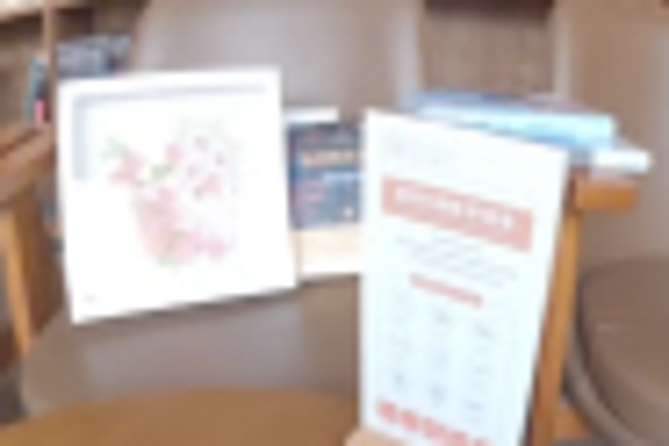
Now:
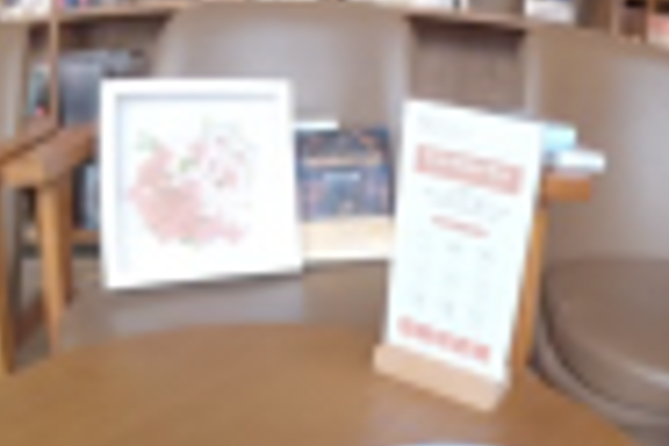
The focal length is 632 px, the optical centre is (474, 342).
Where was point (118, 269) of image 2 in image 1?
[84, 299]
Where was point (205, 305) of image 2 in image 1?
[180, 338]
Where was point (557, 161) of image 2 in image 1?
[592, 162]
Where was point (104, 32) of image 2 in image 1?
[103, 17]
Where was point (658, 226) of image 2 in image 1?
out of view
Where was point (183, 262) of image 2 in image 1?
[159, 285]
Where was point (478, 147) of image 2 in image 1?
[469, 181]
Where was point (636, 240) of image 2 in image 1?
out of view
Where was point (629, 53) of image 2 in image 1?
out of view
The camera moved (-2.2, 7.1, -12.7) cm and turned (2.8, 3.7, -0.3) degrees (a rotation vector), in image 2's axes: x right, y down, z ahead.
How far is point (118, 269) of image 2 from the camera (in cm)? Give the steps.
Match in image 1: (84, 299)
Lens distortion: too large to triangulate
Depth by eye ≈ 72.7 cm
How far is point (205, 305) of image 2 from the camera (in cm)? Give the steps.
Match in image 1: (180, 338)
Lens distortion: too large to triangulate
Depth by eye ≈ 74.0 cm
